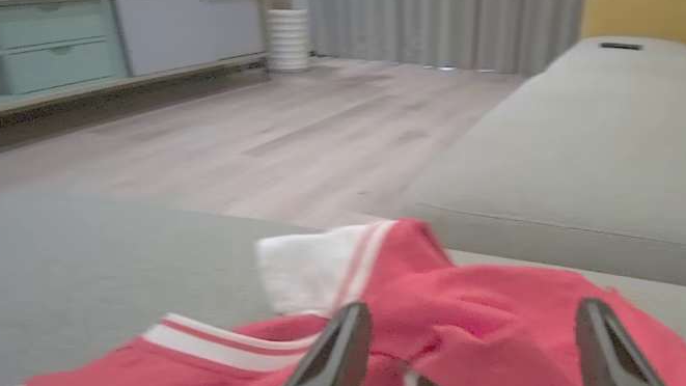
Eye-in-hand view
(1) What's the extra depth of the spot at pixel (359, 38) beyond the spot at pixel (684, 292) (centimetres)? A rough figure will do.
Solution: Estimated 381 cm.
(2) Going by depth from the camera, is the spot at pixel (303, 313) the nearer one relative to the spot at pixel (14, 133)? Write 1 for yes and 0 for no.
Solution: 1
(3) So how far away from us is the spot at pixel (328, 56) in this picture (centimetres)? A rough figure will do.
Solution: I'd say 435 cm.
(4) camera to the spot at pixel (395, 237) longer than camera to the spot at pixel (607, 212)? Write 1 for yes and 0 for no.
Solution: 0
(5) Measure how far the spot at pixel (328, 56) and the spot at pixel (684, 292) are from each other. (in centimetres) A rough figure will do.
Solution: Estimated: 418 cm.
